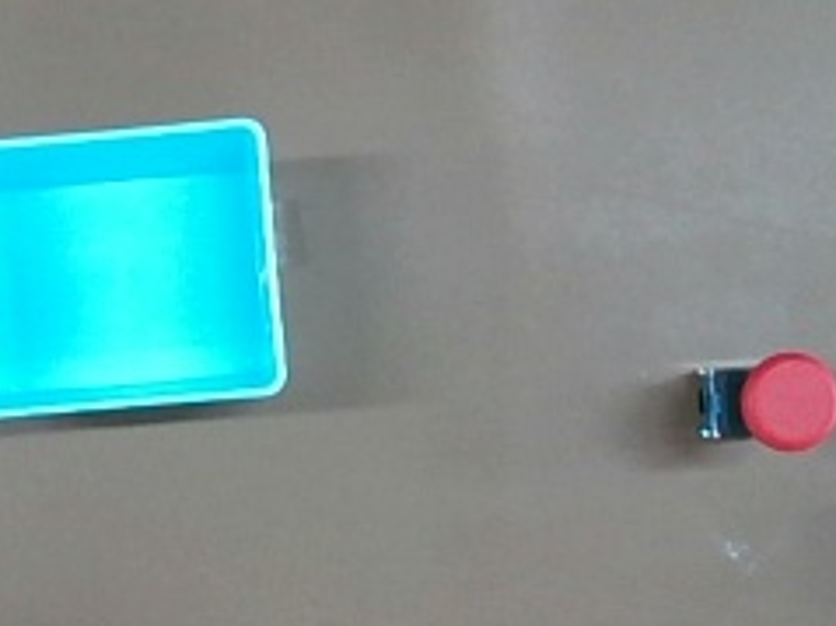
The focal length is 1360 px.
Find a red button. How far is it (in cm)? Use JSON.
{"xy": [795, 396], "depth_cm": 53.3}
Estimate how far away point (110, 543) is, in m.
0.609
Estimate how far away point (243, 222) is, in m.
0.607
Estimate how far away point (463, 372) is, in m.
0.604
